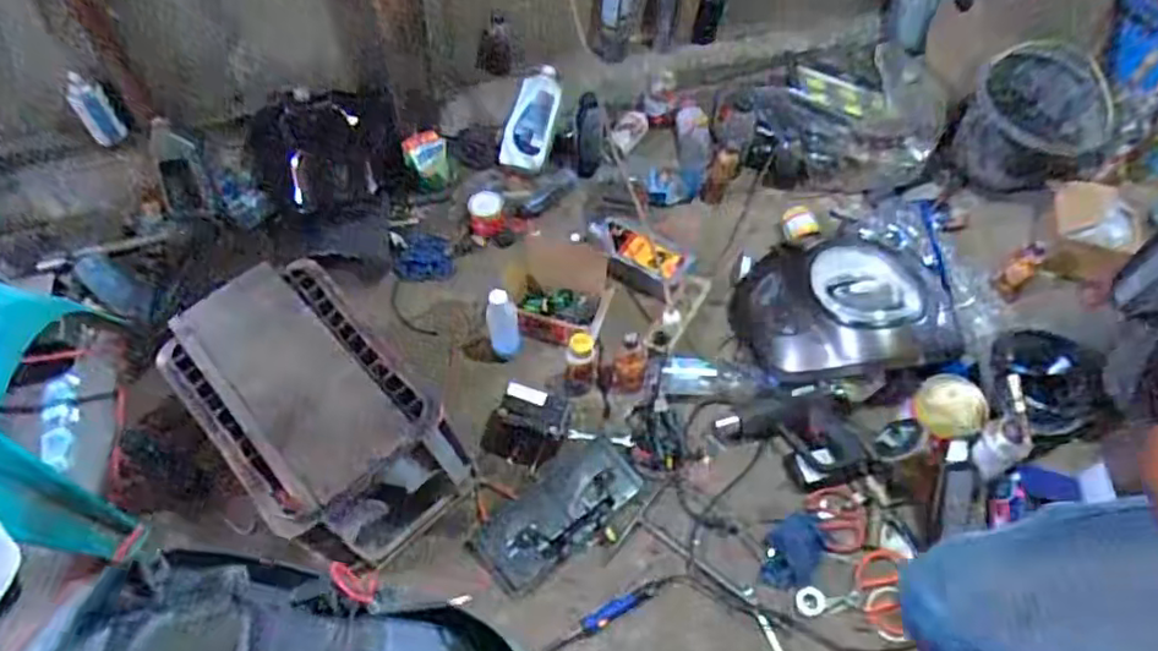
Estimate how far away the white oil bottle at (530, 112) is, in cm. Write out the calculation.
Endpoints: (543, 65), (520, 171)
Physical span ≈ 24.9 cm
Span in the image = √((543 - 520)² + (171 - 65)²) = 108 px
Focal length ≈ 720 px
Distance from the camera = focal length × physical span / span in the image = 720 × 24.9 / 108 = 166.0 cm
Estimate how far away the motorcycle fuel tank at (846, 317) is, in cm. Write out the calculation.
Endpoints: (729, 322), (948, 294)
Physical span ≈ 42.0 cm
Span in the image = √((948 - 729)² + (322 - 294)²) = 221 px
Distance from the camera = focal length × physical span / span in the image = 720 × 42.0 / 221 = 136.8 cm
